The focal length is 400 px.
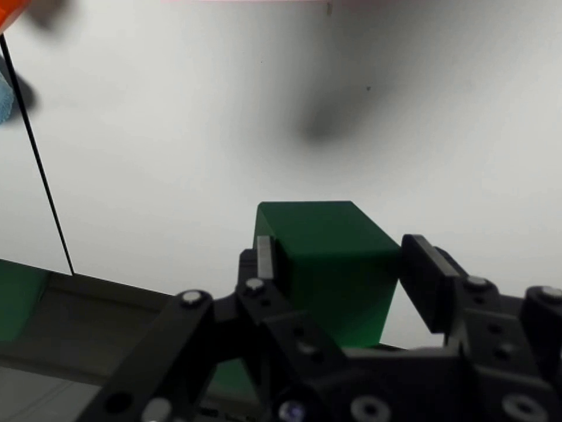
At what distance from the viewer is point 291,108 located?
412 mm

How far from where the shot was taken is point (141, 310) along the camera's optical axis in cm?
169.4

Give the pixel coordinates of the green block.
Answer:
(330, 228)

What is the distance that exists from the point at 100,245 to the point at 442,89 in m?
0.56

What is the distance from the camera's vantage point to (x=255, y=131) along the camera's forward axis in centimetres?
43.8

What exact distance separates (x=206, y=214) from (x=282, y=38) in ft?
0.92

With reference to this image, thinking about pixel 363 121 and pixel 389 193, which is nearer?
pixel 363 121

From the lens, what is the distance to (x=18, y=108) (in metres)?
0.45

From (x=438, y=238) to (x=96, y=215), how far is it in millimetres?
488

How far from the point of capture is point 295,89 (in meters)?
0.39

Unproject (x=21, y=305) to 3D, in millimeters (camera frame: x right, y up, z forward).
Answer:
(-703, -255, 1052)

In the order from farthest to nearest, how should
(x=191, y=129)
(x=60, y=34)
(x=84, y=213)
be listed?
(x=84, y=213), (x=191, y=129), (x=60, y=34)

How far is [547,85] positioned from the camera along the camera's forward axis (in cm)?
36.7

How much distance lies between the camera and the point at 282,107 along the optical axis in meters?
0.41

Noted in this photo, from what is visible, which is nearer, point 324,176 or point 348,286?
point 348,286

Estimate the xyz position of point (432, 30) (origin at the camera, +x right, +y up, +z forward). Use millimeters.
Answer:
(126, 150, 340)

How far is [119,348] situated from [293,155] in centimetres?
146.9

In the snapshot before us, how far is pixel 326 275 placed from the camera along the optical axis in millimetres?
158
